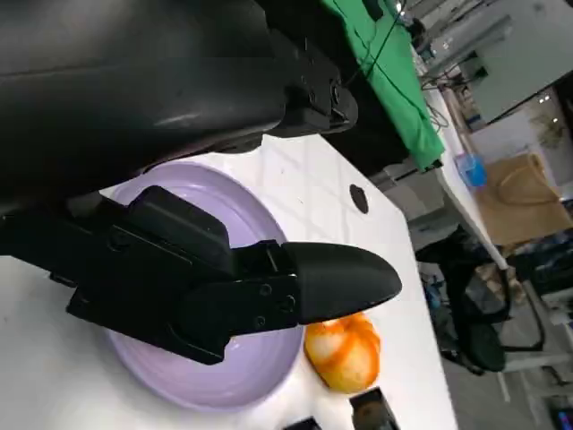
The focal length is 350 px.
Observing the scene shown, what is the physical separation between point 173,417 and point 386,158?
838mm

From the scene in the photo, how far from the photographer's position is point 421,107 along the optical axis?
92.5 cm

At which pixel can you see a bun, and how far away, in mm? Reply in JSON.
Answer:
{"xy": [342, 349], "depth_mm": 340}

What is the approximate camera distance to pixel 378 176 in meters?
0.99

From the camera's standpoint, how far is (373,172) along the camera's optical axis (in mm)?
979

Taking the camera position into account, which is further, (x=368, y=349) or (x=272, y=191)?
(x=272, y=191)

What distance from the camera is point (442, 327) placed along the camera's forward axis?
1.64 m

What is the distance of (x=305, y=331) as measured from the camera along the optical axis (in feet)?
1.15

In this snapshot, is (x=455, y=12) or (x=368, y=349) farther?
(x=455, y=12)

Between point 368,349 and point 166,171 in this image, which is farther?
point 368,349

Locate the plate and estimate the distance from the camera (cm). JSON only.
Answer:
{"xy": [216, 375], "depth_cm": 26.4}

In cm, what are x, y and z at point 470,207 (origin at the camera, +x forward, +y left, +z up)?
(118.5, -60.5, 3.1)

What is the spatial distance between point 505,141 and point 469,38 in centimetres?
531.2

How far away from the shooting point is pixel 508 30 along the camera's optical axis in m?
1.21

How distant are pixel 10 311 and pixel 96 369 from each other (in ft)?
0.19

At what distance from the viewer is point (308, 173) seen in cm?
52.8

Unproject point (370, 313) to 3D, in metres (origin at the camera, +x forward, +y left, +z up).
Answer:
(0.493, -0.110, -0.136)

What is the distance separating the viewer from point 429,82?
1.36 metres

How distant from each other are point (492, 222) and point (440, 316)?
604 millimetres
